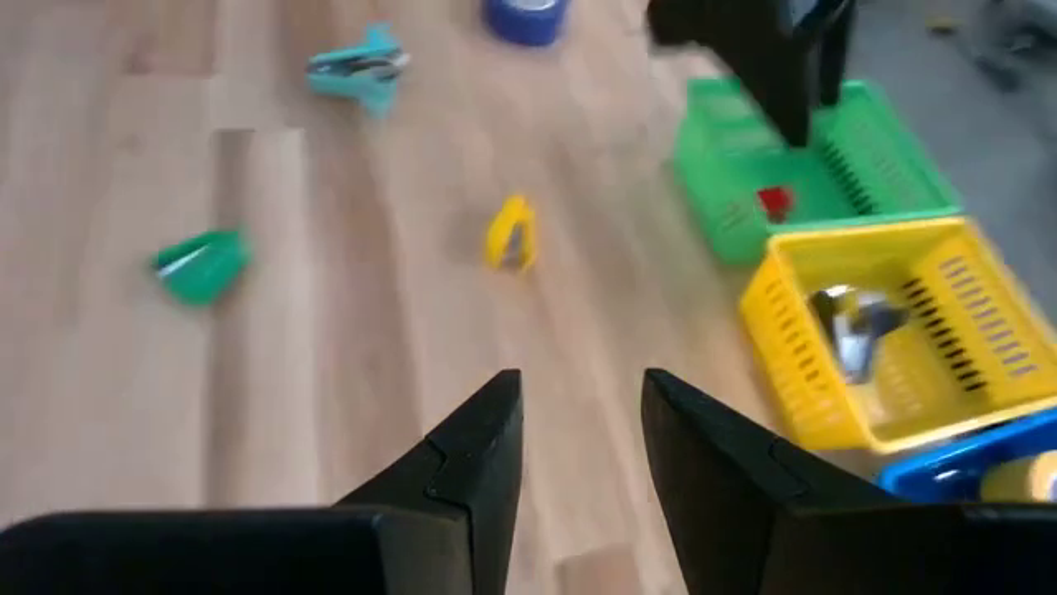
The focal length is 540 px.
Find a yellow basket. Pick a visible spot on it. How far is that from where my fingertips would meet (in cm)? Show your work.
Where the fingertips would meet: pixel (590, 388), depth ≈ 10.9 cm
Yellow basket: pixel (966, 362), depth ≈ 31.7 cm
Forward = object depth - fingertip depth = 31.7 - 10.9 = 20.8 cm
Right of the fingertips ≈ 24.7 cm
Down from the fingertips ≈ 2.1 cm
Total distance = √(forward² + right² + down²) = √(20.8² + 24.7² + 2.1²) = 32.4 cm
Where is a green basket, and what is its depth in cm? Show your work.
Position in the image: (861, 179)
Opposite edges: (682, 181), (902, 127)
Apparent span = √((902 - 682)² + (181 - 127)²) = 227 px
Actual span ≈ 15.1 cm
Depth = focal length × actual span / apparent span = 540 × 15.1 / 227 = 35.9 cm
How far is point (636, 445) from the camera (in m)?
0.260
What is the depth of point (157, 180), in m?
0.265
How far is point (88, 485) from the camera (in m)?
0.199
